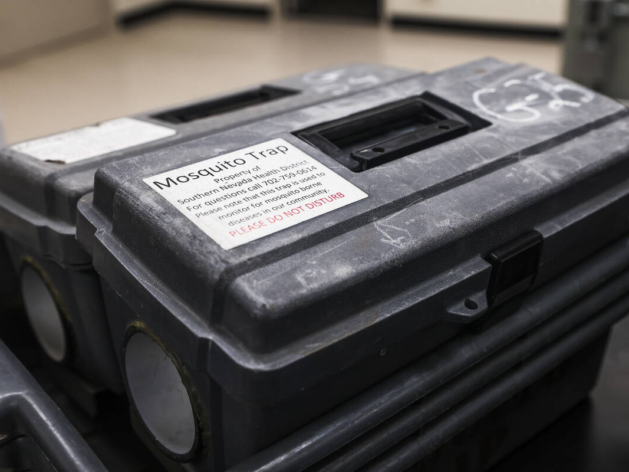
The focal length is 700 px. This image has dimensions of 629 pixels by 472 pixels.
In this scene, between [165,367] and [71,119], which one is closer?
[165,367]

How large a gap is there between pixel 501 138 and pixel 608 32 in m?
0.96

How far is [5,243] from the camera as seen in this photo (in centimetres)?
70

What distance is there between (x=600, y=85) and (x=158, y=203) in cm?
123

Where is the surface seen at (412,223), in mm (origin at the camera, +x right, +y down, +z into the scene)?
(68, -9, 486)

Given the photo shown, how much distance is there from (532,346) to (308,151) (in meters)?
0.24

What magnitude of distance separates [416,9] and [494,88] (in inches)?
117

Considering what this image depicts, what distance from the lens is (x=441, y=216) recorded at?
1.63ft

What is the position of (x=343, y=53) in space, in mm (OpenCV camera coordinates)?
(138, -853, 3301)

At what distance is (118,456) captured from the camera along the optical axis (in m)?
0.63

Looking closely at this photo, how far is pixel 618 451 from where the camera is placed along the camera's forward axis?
0.66 m

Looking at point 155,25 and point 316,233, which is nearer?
point 316,233

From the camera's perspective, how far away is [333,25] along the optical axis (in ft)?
12.2

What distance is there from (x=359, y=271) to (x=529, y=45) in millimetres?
3112

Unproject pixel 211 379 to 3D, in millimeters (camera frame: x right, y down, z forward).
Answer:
(-68, 94, 462)

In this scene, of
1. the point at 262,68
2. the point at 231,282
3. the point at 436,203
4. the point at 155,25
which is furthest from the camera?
the point at 155,25

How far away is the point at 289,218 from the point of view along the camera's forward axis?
48 centimetres

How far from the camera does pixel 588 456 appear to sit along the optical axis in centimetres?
65

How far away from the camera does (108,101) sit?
2.86 meters

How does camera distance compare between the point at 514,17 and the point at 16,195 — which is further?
the point at 514,17

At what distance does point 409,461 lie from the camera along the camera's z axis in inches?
19.6

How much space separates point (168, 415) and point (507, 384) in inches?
10.8

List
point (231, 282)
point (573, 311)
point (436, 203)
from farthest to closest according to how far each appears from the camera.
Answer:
point (573, 311)
point (436, 203)
point (231, 282)
